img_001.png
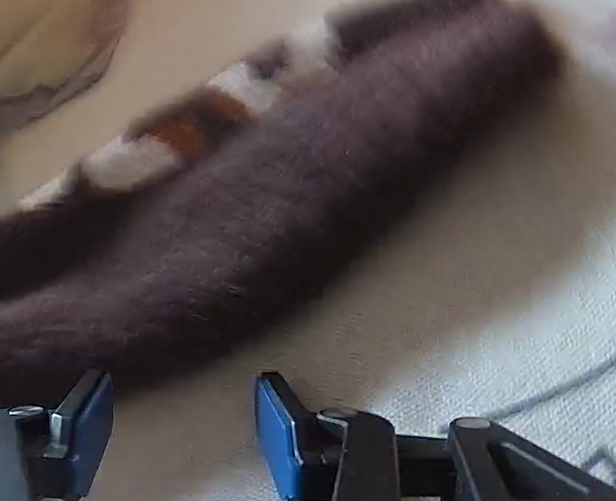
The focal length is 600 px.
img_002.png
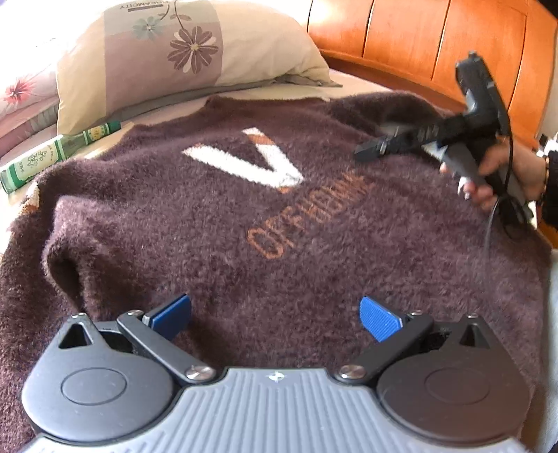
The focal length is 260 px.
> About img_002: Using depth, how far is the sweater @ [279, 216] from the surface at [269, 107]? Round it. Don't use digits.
twenty-four centimetres
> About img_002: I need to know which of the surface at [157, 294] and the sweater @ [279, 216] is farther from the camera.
the sweater @ [279, 216]
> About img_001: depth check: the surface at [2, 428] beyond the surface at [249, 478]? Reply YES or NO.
NO
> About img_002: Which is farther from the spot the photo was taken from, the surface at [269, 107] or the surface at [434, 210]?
the surface at [269, 107]
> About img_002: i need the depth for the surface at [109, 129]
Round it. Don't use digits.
thirty-five centimetres
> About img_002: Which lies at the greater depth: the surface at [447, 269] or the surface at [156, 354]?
the surface at [447, 269]
